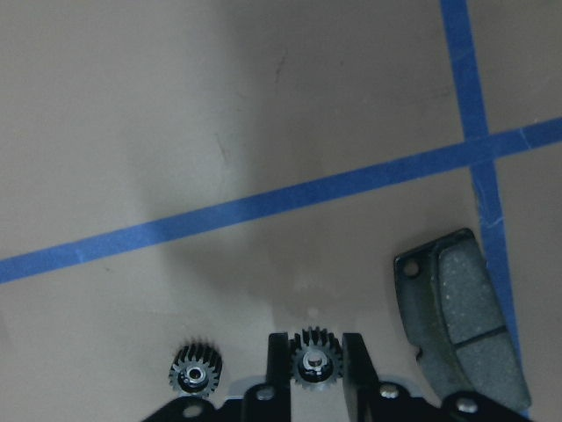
Query: What about the small black bearing gear at (311, 360), within 2 cm of the jaw tips?
Result: Yep.
